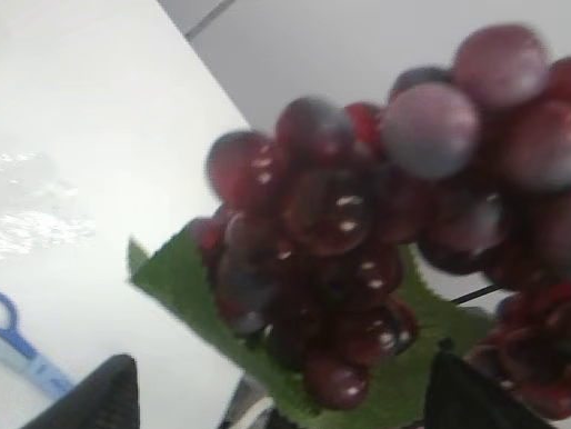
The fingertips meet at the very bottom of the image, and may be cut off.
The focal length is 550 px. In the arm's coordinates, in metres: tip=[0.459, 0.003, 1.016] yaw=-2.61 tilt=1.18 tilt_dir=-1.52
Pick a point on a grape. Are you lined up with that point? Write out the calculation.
Grape: pixel (501, 63)
Spot straight below the gripper: left of the image
Gap right in the image ≈ -0.017 m (measured in the arm's xy plane; from this camera angle, the point appears right of the landing spot)
Gap up in the image ≈ 0.044 m
Image right, in the arm's axes = (cos(yaw), sin(yaw)) = (cos(-2.61), sin(-2.61)) = (-0.862, -0.507)
Image up, in the arm's axes = (-sin(yaw), cos(yaw)) = (0.507, -0.862)
Move = gap right × image right + gap up × image up = -0.017 × (-0.862, -0.507) + 0.044 × (0.507, -0.862) = (0.037, -0.029) m
New position = tip + move = (0.459, 0.003) + (0.037, -0.029) = (0.496, -0.026) m
Length of the move = √(0.037² + (-0.029)²) = 0.047 m
Lined up (within 0.02 m)? 0.047 ≥ 0.02, so no
